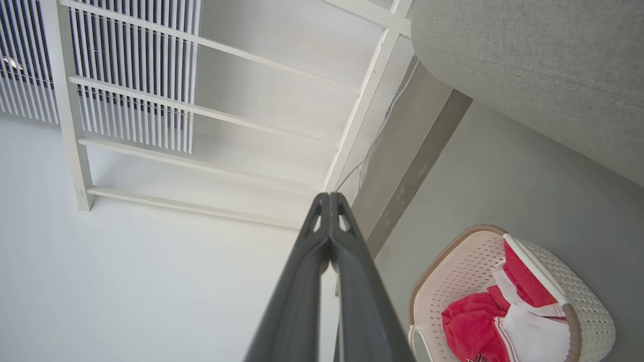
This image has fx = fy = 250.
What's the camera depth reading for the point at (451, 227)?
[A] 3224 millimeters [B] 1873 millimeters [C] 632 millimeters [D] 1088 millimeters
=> [C]
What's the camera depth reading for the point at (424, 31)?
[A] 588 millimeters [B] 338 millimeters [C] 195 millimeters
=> [B]
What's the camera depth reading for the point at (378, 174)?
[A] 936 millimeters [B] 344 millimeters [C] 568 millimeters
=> [A]
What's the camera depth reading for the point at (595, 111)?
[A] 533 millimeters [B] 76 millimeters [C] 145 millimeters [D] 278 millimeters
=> [C]
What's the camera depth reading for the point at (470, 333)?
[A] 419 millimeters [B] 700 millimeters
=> [A]
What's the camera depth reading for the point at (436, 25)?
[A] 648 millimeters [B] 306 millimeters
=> [B]
